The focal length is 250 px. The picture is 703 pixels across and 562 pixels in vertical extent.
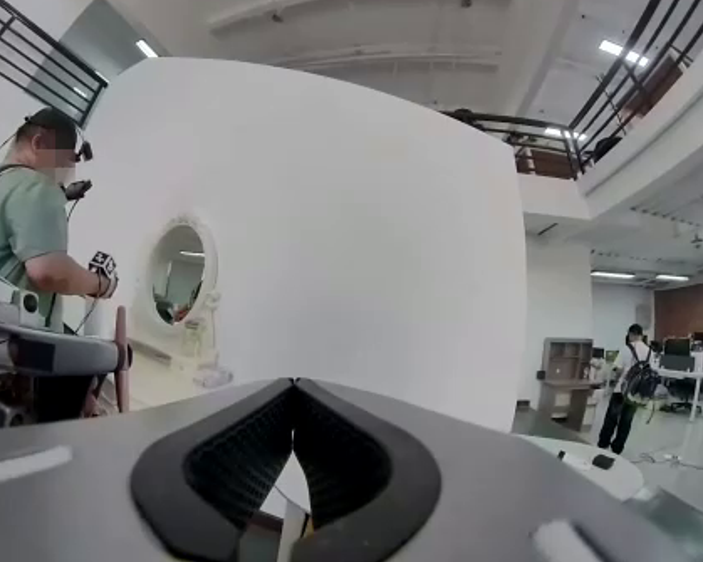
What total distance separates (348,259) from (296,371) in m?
0.554

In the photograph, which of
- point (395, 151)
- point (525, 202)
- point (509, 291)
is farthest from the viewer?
point (525, 202)

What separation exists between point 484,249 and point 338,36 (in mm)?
5394

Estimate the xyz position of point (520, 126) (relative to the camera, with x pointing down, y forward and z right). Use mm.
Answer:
(-2342, 3396, 2794)

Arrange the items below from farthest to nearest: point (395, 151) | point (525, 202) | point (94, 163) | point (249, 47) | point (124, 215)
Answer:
point (249, 47)
point (525, 202)
point (94, 163)
point (124, 215)
point (395, 151)

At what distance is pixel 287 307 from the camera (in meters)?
1.129

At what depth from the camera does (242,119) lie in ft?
4.291

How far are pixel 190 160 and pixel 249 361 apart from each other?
131.5cm

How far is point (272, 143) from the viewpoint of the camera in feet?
4.119

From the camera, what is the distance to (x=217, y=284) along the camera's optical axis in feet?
3.859

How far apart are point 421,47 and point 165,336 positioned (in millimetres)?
6203

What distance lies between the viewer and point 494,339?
103.0 centimetres

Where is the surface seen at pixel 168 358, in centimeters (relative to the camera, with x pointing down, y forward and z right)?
(39.6, 100.9, -86.6)

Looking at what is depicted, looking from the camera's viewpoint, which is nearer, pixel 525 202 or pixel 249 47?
pixel 525 202

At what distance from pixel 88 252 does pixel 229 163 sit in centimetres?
144.0

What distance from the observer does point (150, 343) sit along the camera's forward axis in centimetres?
104.4

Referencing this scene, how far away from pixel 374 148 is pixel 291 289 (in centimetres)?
80.8

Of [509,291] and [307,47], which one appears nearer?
[509,291]

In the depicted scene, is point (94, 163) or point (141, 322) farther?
point (94, 163)

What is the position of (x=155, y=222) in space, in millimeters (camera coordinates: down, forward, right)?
(-368, 1283, -1235)

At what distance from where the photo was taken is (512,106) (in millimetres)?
3977

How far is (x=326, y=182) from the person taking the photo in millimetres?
1188

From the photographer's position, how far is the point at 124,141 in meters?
1.472
